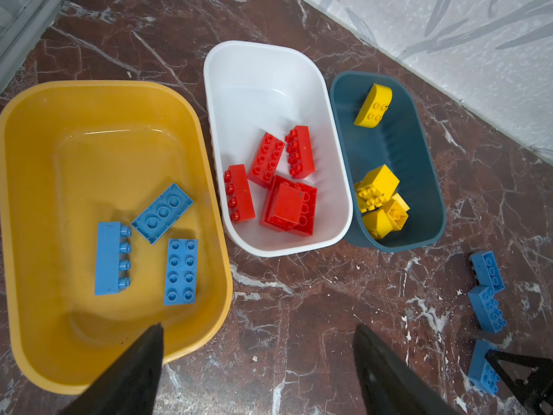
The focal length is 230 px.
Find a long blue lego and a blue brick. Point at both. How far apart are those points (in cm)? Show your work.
Long blue lego: at (184, 248), depth ≈ 25.8 cm
Blue brick: at (156, 220), depth ≈ 26.5 cm
Difference in the image plane ≈ 4.5 cm
Depth difference = 26.5 - 25.8 = 0.7 cm
Distance = √(difference in the image plane² + depth difference²) = √(4.5² + 0.7²) = 4.6 cm
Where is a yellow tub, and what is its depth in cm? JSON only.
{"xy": [98, 144], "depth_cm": 26.7}
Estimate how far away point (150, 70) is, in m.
0.310
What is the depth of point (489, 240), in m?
0.468
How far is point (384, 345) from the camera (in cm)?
7.9
